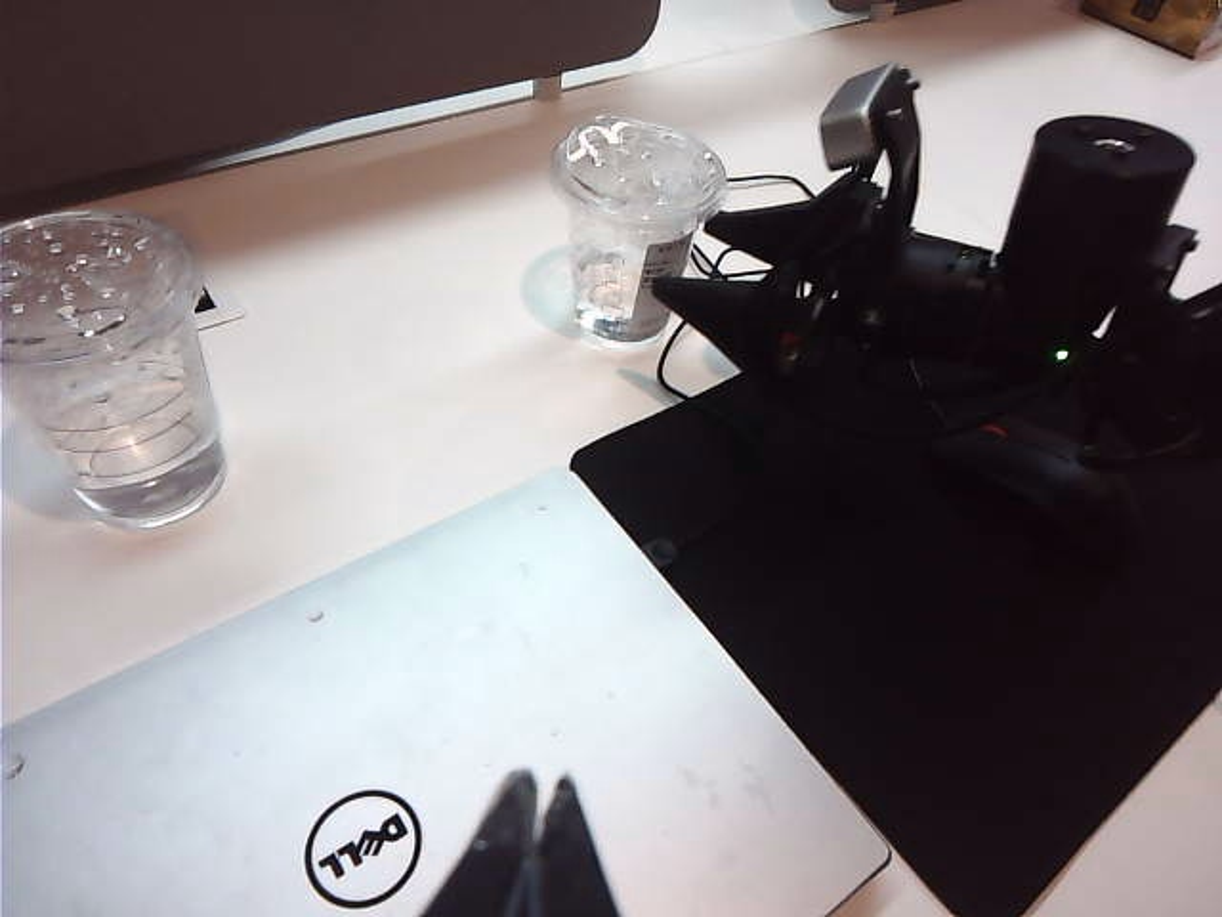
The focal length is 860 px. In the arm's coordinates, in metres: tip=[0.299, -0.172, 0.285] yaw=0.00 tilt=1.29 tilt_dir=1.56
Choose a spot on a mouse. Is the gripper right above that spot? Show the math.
Mouse: at (1083, 505)
Where the gripper would land: below the picture
Gap right in the picture: about 0.252 m
Gap up in the picture: about 0.261 m
Picture right, in the arm's axes = (cos(yaw), sin(yaw)) = (cos(0.00), sin(0.00)) = (1.000, 0.000)
Picture up, in the arm's axes = (-sin(yaw), cos(yaw)) = (0.000, 1.000)
Move = gap right * picture right + gap up * picture up = 0.252 * (1.000, 0.000) + 0.261 * (0.000, 1.000) = (0.252, 0.261) m
New position = tip + move = (0.299, -0.172) + (0.252, 0.261) = (0.551, 0.089) m
Length of the move = sqrt(0.252^2 + 0.261^2) = 0.363 m
Lined up (within 0.02 m)? 0.363 >= 0.02, so no
